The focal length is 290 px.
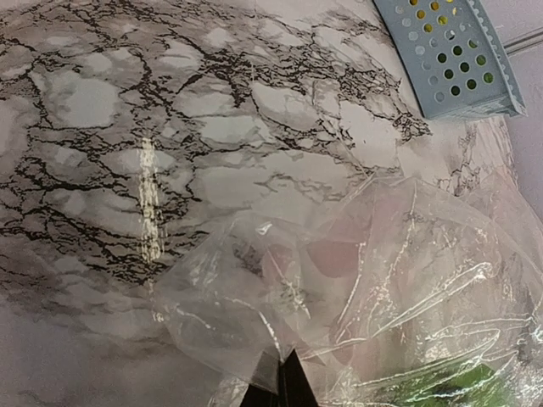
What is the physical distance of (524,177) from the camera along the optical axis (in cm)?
53.5

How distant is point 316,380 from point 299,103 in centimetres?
14.0

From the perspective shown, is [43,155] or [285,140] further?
[285,140]

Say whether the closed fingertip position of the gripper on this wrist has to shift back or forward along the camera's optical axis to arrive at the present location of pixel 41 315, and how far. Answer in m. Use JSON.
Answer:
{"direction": "back", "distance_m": 0.026}

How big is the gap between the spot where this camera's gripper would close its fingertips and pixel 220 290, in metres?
0.034

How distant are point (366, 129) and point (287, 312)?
11.9 centimetres

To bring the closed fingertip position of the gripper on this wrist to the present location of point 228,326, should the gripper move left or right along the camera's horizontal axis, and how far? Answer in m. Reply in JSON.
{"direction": "left", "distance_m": 0.019}

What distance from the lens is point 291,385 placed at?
0.218 feet

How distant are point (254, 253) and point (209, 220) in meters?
0.023

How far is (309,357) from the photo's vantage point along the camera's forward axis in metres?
0.122

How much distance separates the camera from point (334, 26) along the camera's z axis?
172 mm

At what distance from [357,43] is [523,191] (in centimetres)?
66.6

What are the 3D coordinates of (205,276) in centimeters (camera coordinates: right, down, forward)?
(-2.6, 2.5, 10.2)

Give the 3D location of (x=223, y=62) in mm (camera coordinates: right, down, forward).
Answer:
(-25, -68, 119)

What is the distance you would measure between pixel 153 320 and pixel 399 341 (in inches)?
6.12

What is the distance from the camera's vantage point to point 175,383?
88 millimetres

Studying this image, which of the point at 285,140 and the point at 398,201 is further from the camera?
the point at 398,201

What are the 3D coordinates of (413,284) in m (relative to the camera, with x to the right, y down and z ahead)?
(0.099, 0.054, 0.186)

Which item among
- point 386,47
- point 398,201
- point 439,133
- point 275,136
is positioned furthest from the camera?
point 439,133

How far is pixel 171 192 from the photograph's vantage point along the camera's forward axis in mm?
100

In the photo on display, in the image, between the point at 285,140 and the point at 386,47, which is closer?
the point at 285,140

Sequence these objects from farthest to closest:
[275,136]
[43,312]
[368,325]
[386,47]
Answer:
[386,47] > [368,325] > [275,136] > [43,312]

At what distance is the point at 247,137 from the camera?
121 mm

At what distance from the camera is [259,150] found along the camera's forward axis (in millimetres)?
123

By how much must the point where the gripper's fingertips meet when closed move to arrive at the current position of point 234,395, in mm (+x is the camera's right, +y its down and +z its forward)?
(-18, 23, 7)

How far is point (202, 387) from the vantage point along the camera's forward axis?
0.094 m
